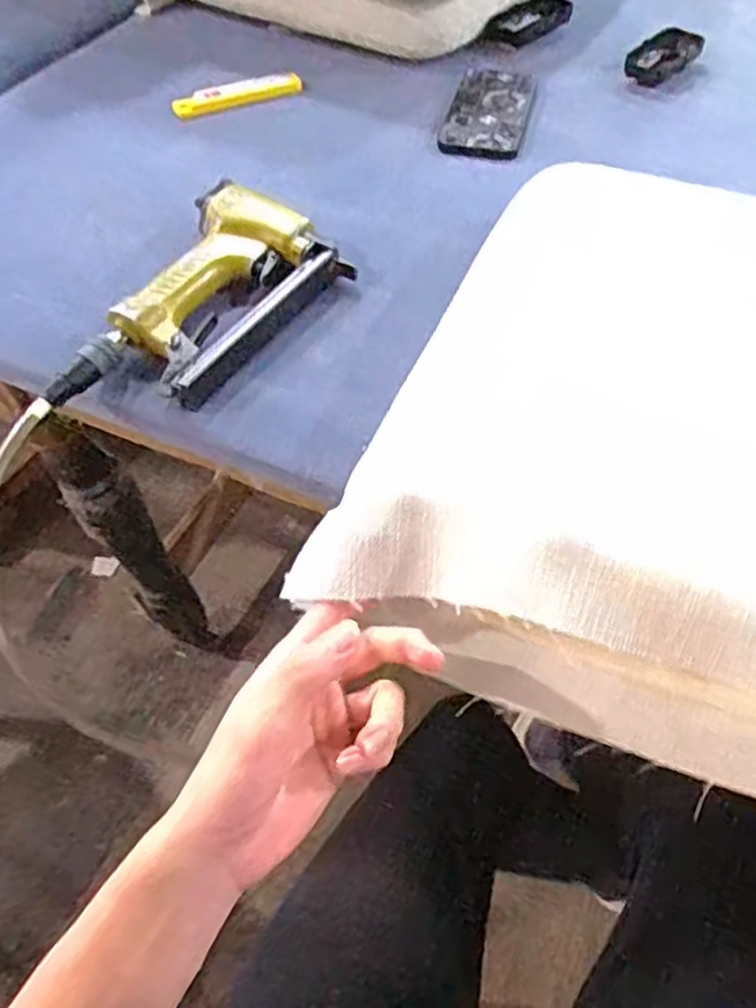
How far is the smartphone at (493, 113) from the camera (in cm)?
77.7
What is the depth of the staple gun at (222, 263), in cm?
59.0
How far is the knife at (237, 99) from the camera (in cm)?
78.9
